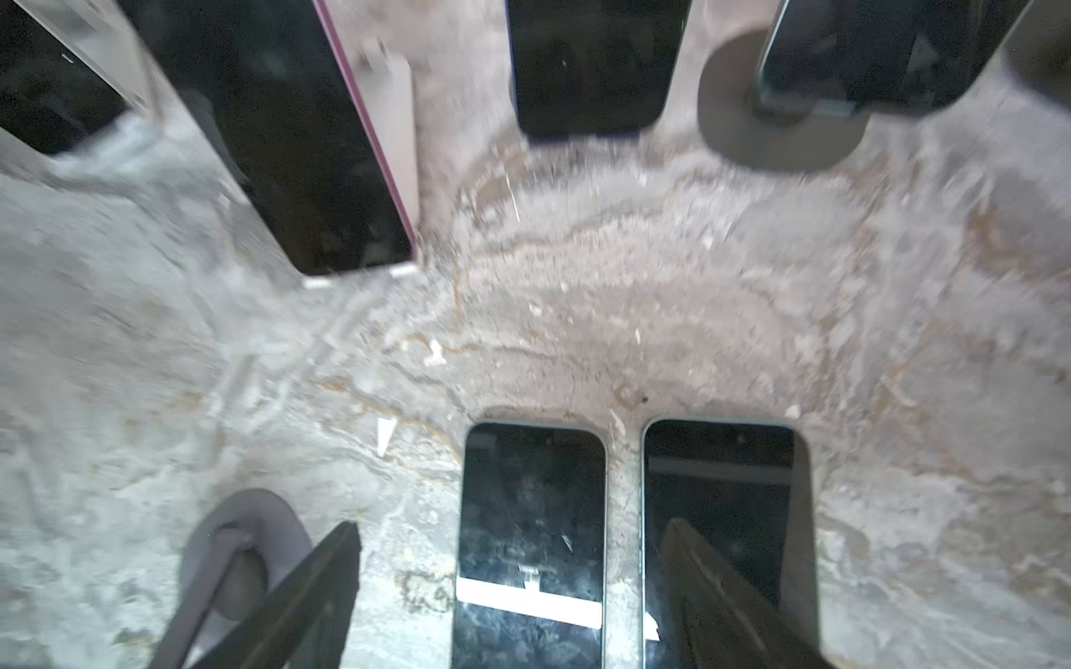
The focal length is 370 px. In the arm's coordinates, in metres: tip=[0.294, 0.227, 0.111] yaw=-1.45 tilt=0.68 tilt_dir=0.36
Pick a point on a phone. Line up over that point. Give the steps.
Phone: at (530, 583)
Spot straight below the gripper: (540, 475)
Gap right in the image ~ -0.006 m
Gap up in the image ~ -0.047 m
Image right, in the arm's axes = (cos(yaw), sin(yaw)) = (cos(-1.45), sin(-1.45)) = (0.121, -0.993)
Image up, in the arm's axes = (-sin(yaw), cos(yaw)) = (0.993, 0.121)
Move = gap right * image right + gap up * image up = -0.006 * (0.121, -0.993) + (-0.047) * (0.993, 0.121) = (-0.047, 0.000) m
Goal = tip + move = (0.294, 0.227) + (-0.047, 0.000) = (0.247, 0.227) m
Distance to move = sqrt((-0.047)**2 + 0.000**2) = 0.047 m
Lined up to begin with (within 0.02 m)? 0.047 >= 0.02, so no
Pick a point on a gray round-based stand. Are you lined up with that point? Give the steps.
Gray round-based stand: at (760, 140)
Spot straight below the gripper: (540, 475)
Gap right in the image ~ 0.118 m
Gap up in the image ~ 0.160 m
Image right, in the arm's axes = (cos(yaw), sin(yaw)) = (cos(-1.45), sin(-1.45)) = (0.121, -0.993)
Image up, in the arm's axes = (-sin(yaw), cos(yaw)) = (0.993, 0.121)
Move = gap right * image right + gap up * image up = 0.118 * (0.121, -0.993) + 0.160 * (0.993, 0.121) = (0.173, -0.098) m
Goal = tip + move = (0.294, 0.227) + (0.173, -0.098) = (0.467, 0.129) m
Distance to move = sqrt(0.173**2 + (-0.098)**2) = 0.199 m
Lined up (within 0.02 m)? 0.199 >= 0.02, so no
